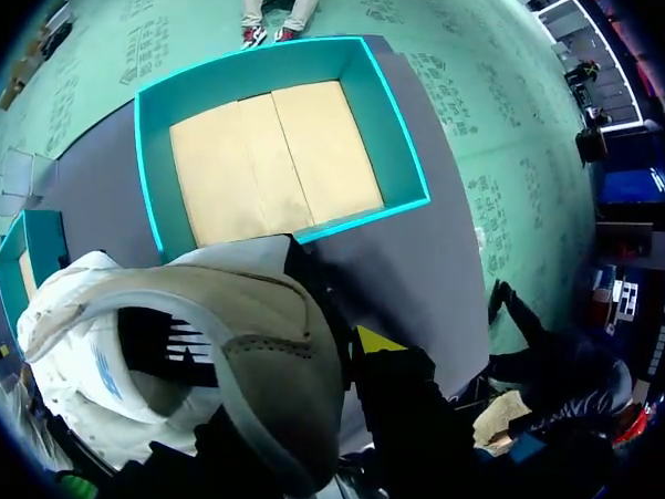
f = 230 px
nearest pick (the spot at 492,123, the spot at 460,330) = spot at 460,330
the spot at 504,184 distance from lens (mm) = 1571
camera-to-spot at 356,278 distance (mm) = 447
3D dist the spot at 381,319 to the spot at 460,330 (mm) = 258
depth at the spot at 228,227 (mm) = 374
the spot at 469,319 or the spot at 381,319 farther away = spot at 469,319
